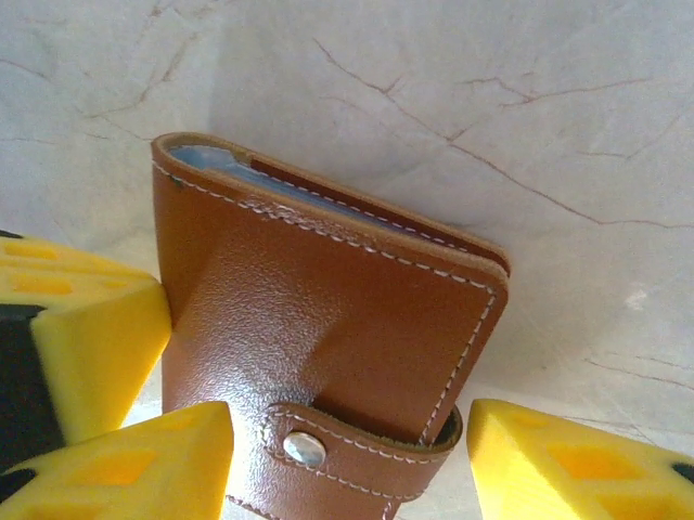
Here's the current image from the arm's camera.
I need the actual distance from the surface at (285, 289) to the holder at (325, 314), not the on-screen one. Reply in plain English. The 3D distance between the surface at (285, 289) and the holder at (325, 314) comes to 1 cm.
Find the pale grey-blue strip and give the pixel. (228, 163)
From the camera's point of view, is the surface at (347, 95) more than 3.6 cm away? yes
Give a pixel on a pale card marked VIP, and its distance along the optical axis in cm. I can't see the pale card marked VIP here.
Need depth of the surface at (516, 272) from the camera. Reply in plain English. The surface at (516, 272) appears at a camera distance of 9 cm.
